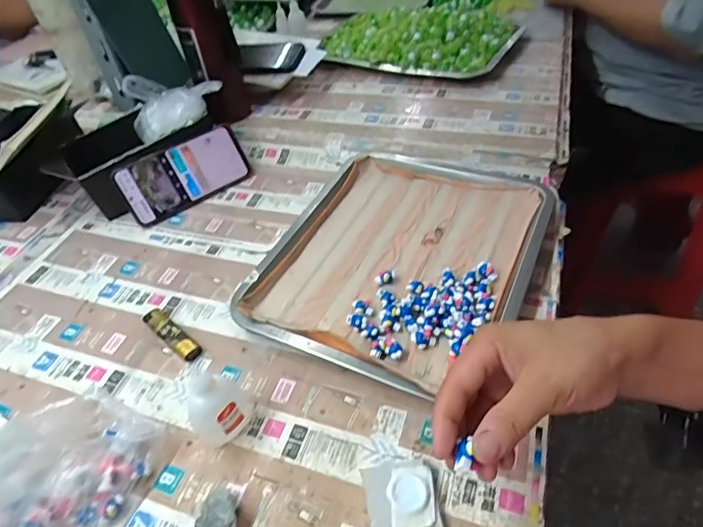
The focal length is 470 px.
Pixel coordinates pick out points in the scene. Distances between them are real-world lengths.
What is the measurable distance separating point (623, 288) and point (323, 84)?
1.036 metres

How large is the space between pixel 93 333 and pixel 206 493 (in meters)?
0.222

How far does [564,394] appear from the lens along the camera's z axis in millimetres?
270

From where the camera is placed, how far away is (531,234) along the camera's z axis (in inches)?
19.97

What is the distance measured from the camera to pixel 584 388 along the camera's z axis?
271 millimetres

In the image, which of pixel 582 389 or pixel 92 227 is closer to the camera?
pixel 582 389

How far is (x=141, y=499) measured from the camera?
0.362 m

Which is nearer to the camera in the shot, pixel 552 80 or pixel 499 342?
pixel 499 342

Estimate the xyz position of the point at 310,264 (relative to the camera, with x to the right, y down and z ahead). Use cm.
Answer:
(-4.6, 0.1, 52.2)

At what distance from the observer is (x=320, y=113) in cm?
69.8

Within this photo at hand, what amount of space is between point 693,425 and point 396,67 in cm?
60.6

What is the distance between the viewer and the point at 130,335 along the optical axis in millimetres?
478

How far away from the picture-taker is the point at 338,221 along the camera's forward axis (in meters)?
0.565

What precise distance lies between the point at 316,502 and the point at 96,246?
415 mm

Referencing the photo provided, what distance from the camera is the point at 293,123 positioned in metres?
0.678

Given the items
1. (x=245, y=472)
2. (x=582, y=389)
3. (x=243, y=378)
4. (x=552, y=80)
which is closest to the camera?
(x=582, y=389)

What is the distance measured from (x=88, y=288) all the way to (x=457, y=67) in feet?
1.909

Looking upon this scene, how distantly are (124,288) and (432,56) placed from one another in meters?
0.540

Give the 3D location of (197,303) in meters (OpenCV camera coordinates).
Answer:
(-0.163, 0.042, 0.499)

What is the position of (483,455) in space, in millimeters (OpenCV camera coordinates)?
(75, 110, 269)

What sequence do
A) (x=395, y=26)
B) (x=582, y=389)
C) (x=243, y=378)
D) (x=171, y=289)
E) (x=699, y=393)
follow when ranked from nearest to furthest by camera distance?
1. (x=582, y=389)
2. (x=699, y=393)
3. (x=243, y=378)
4. (x=171, y=289)
5. (x=395, y=26)

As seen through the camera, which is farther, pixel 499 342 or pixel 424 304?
pixel 424 304

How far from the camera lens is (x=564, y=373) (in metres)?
0.273
